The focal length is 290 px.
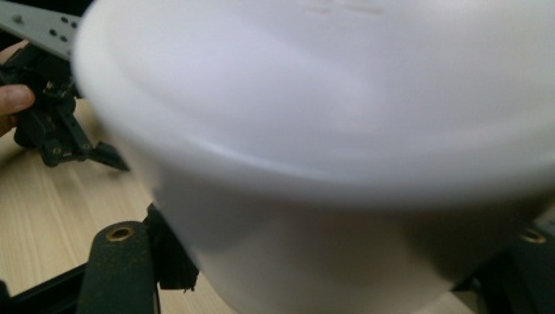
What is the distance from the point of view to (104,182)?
0.263 m

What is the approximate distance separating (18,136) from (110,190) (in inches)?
4.91

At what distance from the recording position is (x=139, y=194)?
0.253 metres

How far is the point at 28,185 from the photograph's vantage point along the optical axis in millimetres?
267

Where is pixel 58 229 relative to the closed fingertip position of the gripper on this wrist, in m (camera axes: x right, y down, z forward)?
(-0.192, 0.054, 0.124)

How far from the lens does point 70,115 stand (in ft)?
0.836

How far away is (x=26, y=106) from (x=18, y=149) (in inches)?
3.95

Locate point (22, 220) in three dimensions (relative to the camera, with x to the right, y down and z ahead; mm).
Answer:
(-218, 55, 243)

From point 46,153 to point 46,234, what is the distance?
0.068 meters

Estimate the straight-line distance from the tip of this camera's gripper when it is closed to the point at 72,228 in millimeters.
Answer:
224

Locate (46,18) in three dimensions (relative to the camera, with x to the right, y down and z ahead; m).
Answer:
(-0.179, -0.107, 0.220)

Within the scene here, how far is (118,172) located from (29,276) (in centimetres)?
10.1

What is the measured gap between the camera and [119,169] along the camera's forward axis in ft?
0.881

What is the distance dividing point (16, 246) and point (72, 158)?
0.079m

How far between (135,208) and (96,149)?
2.66 inches

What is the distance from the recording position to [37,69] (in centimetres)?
23.8

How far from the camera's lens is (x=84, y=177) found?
0.269m

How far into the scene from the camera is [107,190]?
25.7 centimetres

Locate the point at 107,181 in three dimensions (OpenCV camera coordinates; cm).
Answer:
(-15.8, 2.3, 26.4)

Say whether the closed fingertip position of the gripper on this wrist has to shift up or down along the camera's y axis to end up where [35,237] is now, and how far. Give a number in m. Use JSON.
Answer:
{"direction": "down", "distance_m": 0.060}

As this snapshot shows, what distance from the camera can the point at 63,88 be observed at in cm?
25.1
